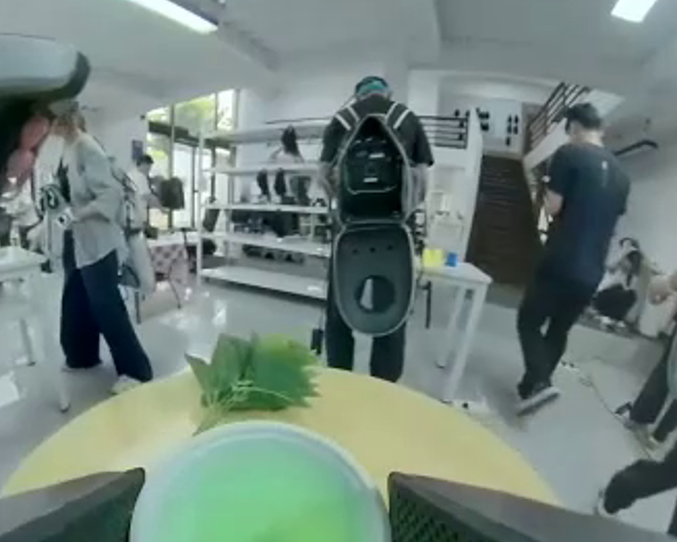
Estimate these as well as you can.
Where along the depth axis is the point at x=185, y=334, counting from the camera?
It's roughly 222.8 centimetres from the lens.
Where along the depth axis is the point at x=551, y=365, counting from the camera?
It's roughly 175.3 centimetres from the lens.
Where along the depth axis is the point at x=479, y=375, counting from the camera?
It's roughly 209.4 centimetres from the lens.
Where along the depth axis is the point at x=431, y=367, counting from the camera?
It's roughly 217.2 centimetres from the lens.
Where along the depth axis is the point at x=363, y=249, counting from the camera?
It's roughly 125.0 centimetres from the lens.
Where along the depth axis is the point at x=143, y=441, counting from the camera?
It's roughly 26.8 centimetres from the lens.
